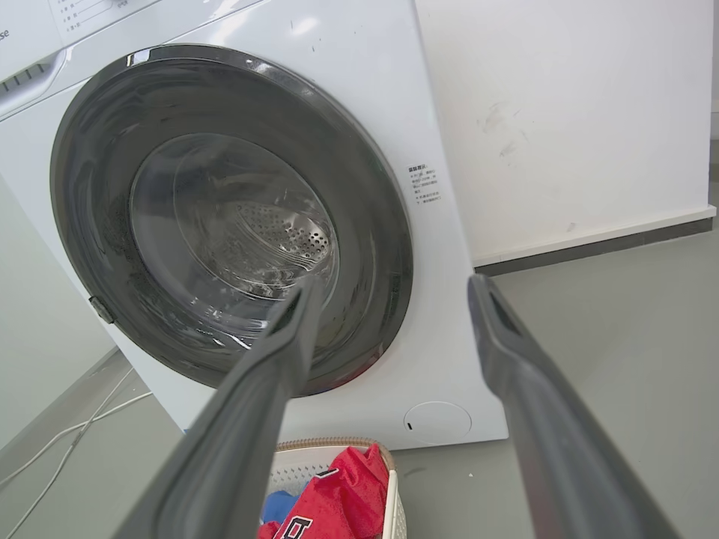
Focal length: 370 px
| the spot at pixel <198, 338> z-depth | 597 mm |
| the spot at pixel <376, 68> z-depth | 386 mm |
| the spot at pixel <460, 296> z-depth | 499 mm |
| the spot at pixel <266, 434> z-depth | 78 mm |
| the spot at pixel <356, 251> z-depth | 459 mm |
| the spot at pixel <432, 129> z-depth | 404 mm |
